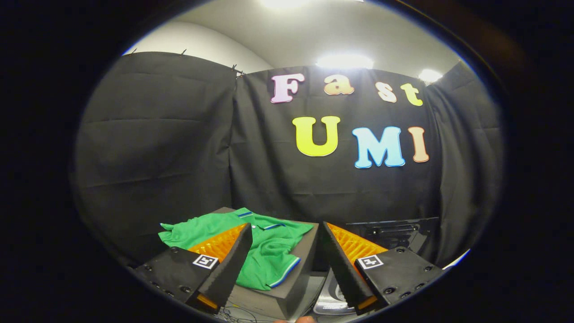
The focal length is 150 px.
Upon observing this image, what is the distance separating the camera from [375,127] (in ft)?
2.77

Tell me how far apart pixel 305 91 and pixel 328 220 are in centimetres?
107.4

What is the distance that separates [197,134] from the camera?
782 mm

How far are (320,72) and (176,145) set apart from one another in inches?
47.52

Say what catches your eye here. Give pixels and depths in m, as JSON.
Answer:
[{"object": "green polo shirt", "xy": [264, 244], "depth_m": 0.269}, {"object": "washing machine", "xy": [394, 233], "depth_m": 0.326}, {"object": "dark block", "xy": [298, 269], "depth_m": 0.207}]

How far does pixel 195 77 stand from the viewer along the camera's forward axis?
2.238 feet

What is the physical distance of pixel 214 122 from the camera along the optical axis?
0.90m

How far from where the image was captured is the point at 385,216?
0.80 meters

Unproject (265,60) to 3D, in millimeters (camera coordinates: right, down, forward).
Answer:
(-417, -2028, 1758)

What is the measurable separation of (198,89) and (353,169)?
1244 mm

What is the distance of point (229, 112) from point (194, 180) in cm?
65.7

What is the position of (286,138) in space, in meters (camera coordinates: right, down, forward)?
(-0.032, -0.227, 0.985)

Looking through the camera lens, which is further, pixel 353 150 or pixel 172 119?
pixel 353 150

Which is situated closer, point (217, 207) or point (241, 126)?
point (217, 207)

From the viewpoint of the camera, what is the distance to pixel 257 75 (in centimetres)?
103.5

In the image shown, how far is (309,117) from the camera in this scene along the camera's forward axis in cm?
96.7

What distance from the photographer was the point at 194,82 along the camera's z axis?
69.1 centimetres

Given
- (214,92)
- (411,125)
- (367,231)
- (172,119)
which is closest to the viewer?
(367,231)
